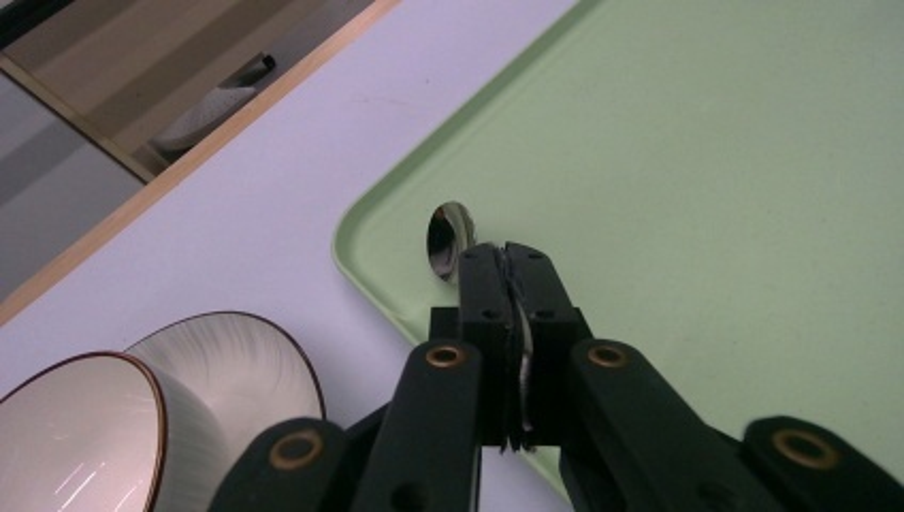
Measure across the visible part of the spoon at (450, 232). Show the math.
True span ≈ 3.7 cm
Edge pixels: (450, 201), (450, 282)
Span in pixels = 282 - 201 = 81 px
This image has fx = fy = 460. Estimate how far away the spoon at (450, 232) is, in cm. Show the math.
Depth = focal length · true span / span in pixels = 460 · 3.7 / 81 = 21.0 cm
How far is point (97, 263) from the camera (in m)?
0.357
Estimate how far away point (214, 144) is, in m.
0.450
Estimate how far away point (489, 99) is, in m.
0.289
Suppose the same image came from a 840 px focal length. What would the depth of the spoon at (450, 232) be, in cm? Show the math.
Depth = focal length · true span / span in pixels = 840 · 3.7 / 81 = 38.4 cm
